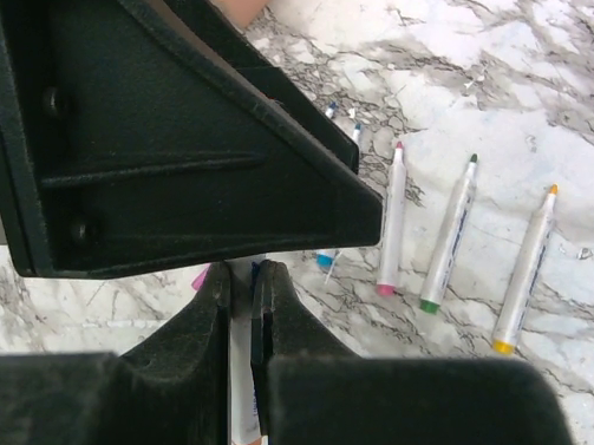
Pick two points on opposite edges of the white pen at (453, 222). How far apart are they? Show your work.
True span ≈ 11.3 cm
Endpoints: (427, 312), (474, 154)
Span in pixels = √((474 - 427)² + (312 - 154)²) = 165 px
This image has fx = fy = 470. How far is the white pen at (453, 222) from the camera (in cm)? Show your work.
Depth = focal length × true span / span in pixels = 470 × 11.3 / 165 = 32.2 cm
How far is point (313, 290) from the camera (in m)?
0.341
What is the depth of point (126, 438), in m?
0.035
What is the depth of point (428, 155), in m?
0.335
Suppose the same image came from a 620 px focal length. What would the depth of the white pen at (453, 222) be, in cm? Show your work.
Depth = focal length × true span / span in pixels = 620 × 11.3 / 165 = 42.5 cm
